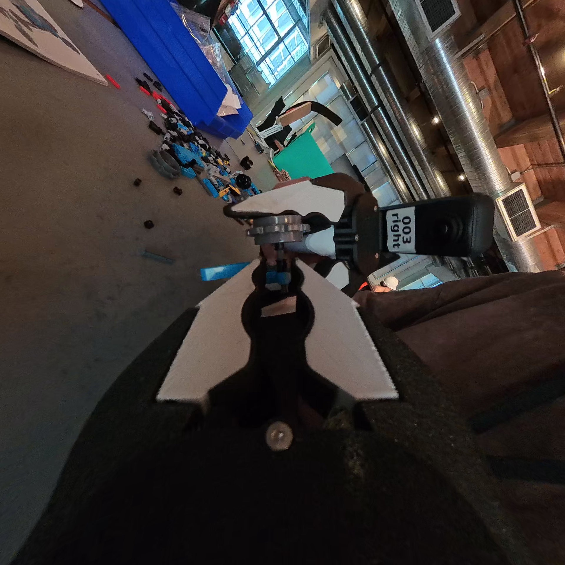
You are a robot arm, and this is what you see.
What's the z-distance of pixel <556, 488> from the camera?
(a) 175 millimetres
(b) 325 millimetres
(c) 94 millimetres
(a)
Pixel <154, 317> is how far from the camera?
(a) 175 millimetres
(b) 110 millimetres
(a)
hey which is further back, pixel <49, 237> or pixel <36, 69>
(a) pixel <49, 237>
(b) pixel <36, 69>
(b)
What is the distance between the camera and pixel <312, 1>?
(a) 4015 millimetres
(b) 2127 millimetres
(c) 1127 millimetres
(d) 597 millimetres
(a)
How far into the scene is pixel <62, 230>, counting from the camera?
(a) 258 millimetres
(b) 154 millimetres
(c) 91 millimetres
(b)
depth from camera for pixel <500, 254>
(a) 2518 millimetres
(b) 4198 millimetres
(b)
